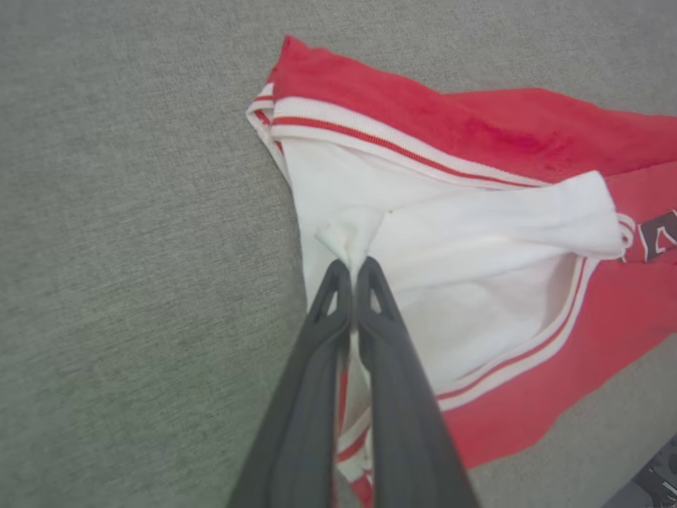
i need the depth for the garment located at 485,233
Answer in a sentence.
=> The range from the camera to the garment located at 485,233 is 15.0cm.
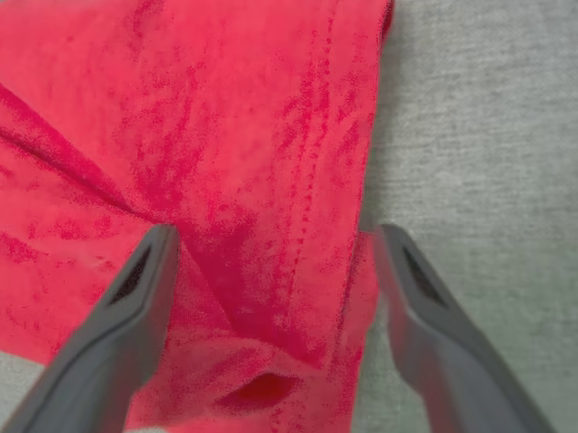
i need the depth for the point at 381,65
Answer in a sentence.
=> The range from the camera to the point at 381,65 is 13.4cm.
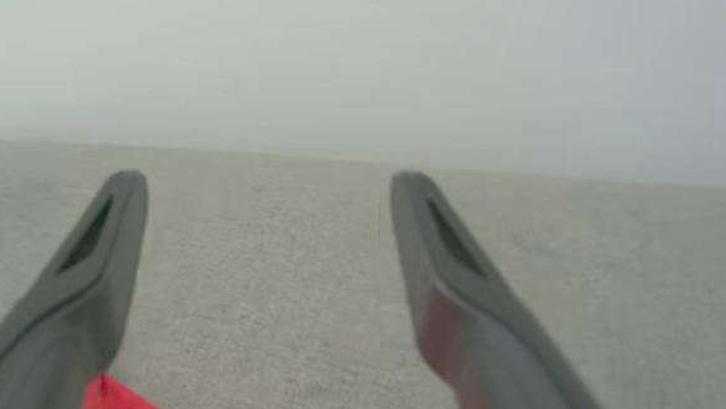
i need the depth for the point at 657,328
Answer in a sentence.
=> The range from the camera to the point at 657,328 is 32.2cm.
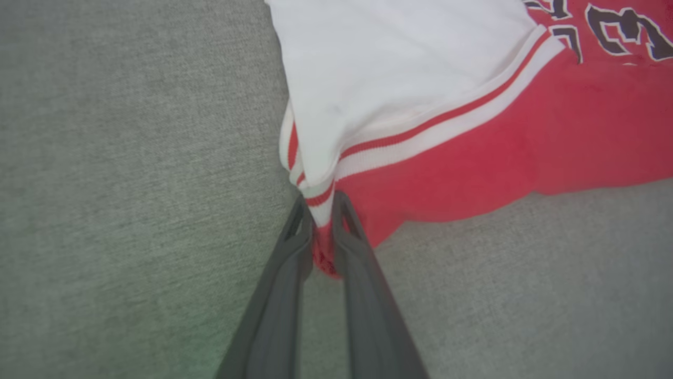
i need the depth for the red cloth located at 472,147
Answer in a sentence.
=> The range from the camera to the red cloth located at 472,147 is 12.5cm.
